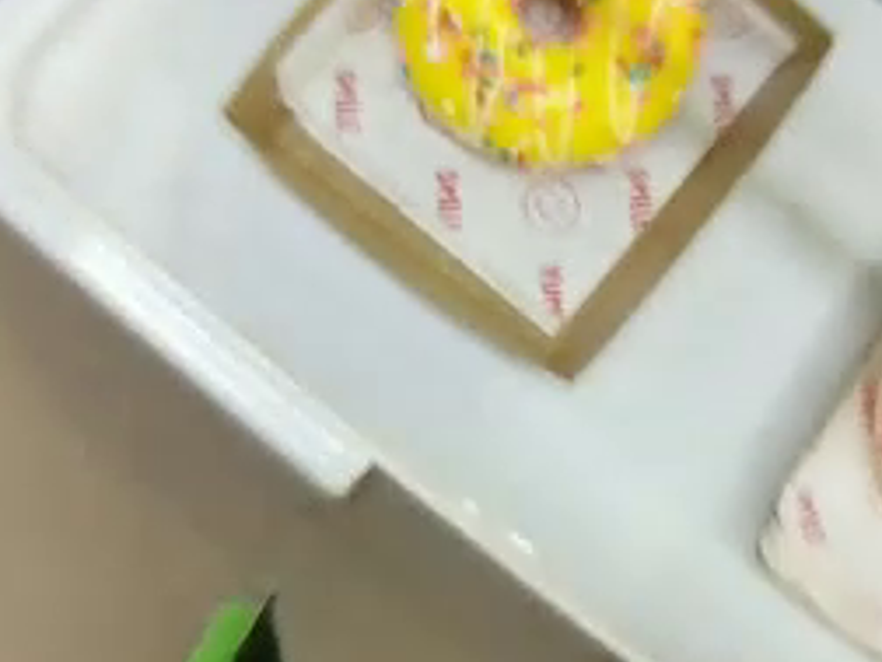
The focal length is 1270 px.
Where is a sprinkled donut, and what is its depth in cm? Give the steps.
Location: (547, 15)
Edges: (397, 19), (701, 19)
Apparent size = 701 - 397 = 304 px
Actual size ≈ 9.2 cm
Distance = focal length × actual size / apparent size = 1270 × 9.2 / 304 = 38.4 cm
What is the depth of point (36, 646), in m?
0.35
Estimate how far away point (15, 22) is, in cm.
35.2
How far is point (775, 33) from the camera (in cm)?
40.0
